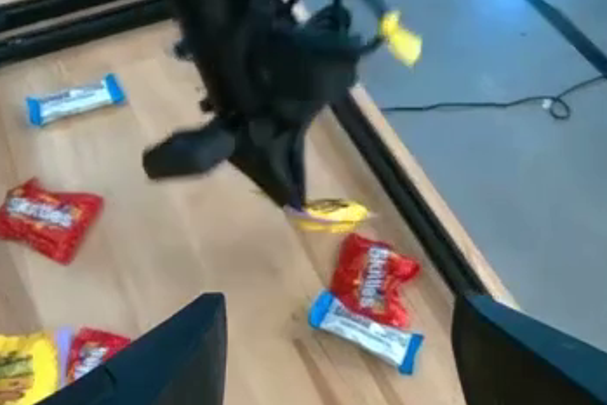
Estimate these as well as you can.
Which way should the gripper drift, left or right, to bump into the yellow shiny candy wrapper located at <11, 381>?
left
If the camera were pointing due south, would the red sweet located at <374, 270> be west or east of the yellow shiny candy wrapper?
west
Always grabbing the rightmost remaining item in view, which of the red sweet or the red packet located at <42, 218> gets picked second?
the red packet
